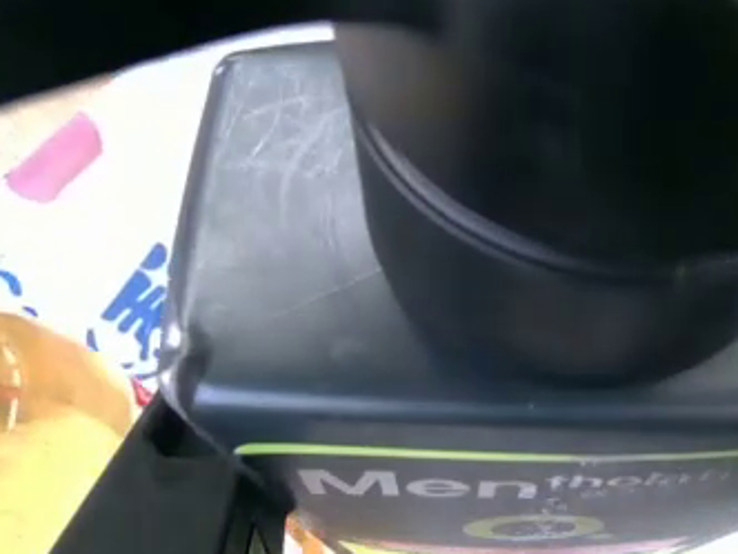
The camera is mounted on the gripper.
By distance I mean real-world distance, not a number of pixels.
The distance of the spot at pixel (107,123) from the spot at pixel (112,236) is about 30 millimetres.
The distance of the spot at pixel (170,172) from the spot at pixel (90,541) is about 138 millimetres.
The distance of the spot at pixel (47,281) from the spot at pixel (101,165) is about 32 millimetres.
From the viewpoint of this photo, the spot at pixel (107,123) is 197 millimetres away.
